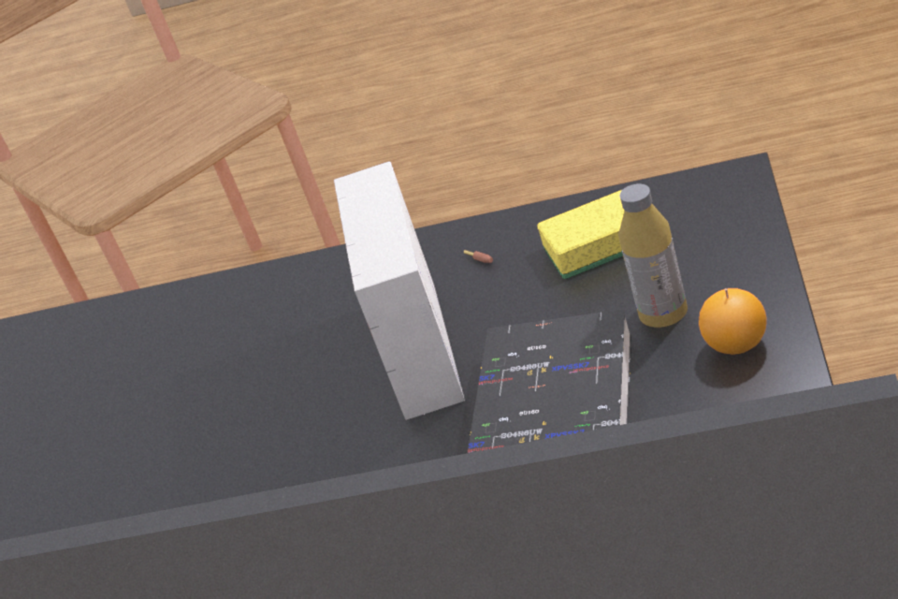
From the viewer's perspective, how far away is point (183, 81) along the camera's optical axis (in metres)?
2.71

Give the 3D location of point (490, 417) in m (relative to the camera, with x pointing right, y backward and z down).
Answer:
(0.040, -1.392, 0.114)

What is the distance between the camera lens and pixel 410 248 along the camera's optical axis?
4.628ft

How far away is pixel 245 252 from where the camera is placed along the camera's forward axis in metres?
3.07

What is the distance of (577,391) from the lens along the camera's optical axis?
4.551 ft

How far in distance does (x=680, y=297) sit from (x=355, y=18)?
2.55 meters

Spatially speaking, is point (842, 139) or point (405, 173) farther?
point (405, 173)

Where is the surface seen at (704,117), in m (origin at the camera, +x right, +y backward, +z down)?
(0.528, -2.987, -0.375)

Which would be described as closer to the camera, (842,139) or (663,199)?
(663,199)

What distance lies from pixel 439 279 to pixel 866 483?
31.79 inches

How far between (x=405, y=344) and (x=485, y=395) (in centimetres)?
9.3

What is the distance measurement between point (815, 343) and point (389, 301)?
413 millimetres

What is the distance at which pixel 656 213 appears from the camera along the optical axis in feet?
4.67

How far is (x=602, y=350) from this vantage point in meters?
1.43

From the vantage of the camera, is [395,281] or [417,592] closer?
[417,592]

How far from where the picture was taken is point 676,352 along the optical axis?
1.45 meters

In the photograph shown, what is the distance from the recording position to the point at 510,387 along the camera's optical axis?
142.0 cm
